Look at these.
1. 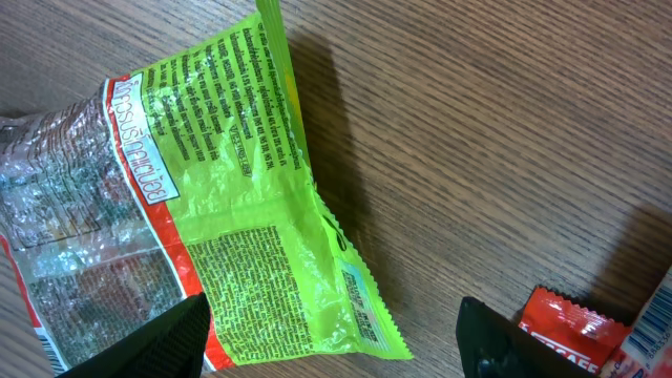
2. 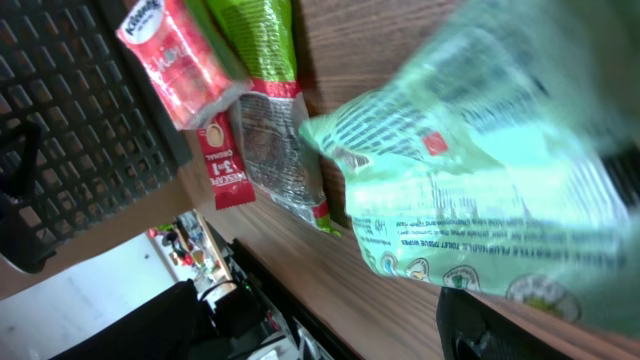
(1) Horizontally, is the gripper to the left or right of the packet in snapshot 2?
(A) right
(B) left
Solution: A
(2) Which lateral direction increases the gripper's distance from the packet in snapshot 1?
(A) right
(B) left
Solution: A
